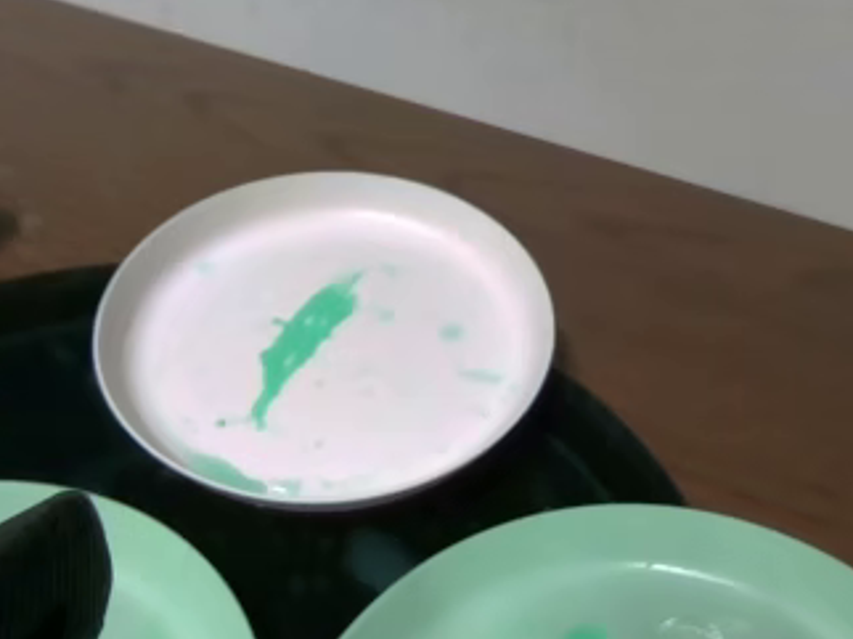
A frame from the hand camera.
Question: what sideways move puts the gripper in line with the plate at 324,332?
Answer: Something like 82 mm left.

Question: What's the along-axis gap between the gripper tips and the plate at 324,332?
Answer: It's 244 mm.

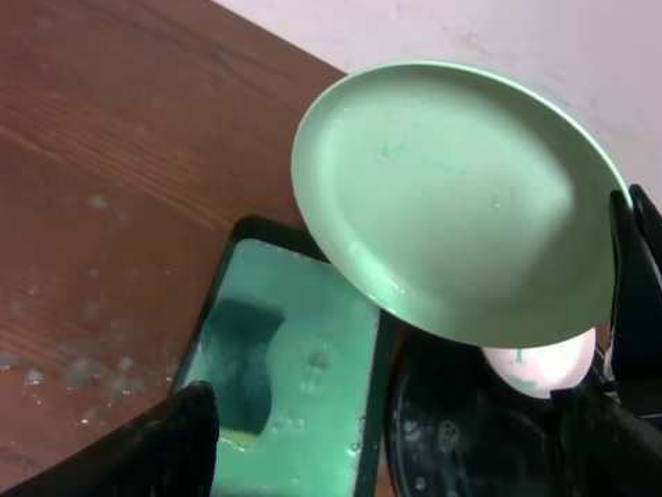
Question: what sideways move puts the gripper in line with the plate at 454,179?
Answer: Something like 33 mm right.

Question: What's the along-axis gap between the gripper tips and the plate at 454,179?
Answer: It's 155 mm.

